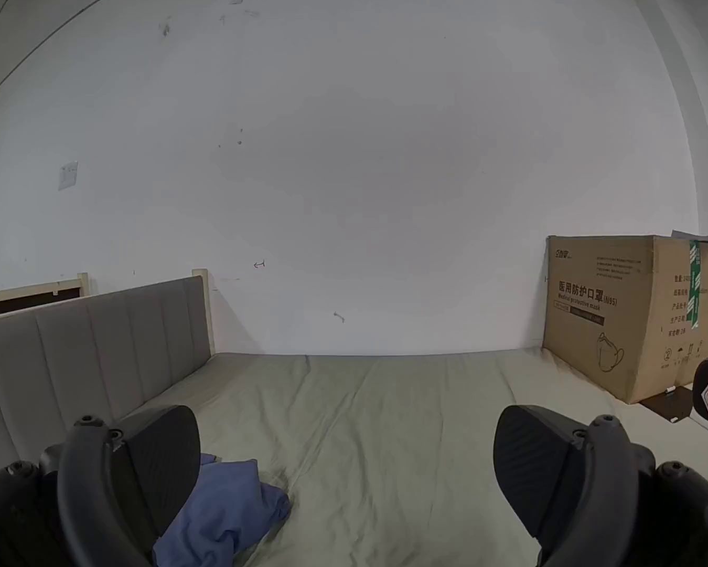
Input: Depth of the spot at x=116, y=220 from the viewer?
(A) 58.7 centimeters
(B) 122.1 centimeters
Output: B
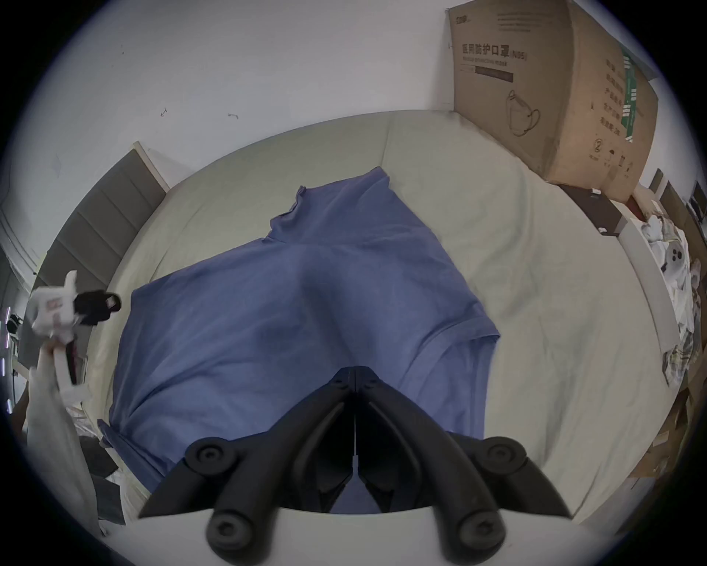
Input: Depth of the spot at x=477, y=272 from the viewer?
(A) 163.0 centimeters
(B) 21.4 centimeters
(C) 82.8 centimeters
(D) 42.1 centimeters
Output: B
